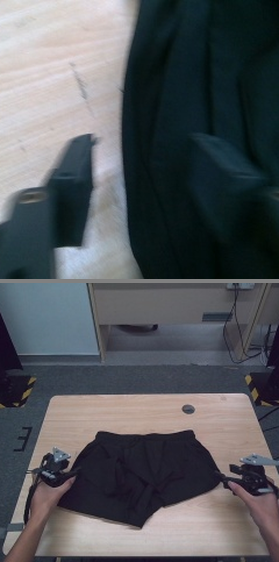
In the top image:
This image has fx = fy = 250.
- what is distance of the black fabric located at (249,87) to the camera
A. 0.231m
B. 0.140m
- B. 0.140m
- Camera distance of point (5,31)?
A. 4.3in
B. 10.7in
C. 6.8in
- C. 6.8in
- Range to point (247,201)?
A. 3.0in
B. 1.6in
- A. 3.0in
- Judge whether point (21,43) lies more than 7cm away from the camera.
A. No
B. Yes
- B. Yes
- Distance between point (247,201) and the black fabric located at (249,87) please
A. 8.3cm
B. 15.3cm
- A. 8.3cm
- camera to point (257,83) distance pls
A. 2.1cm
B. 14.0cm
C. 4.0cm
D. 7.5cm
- B. 14.0cm
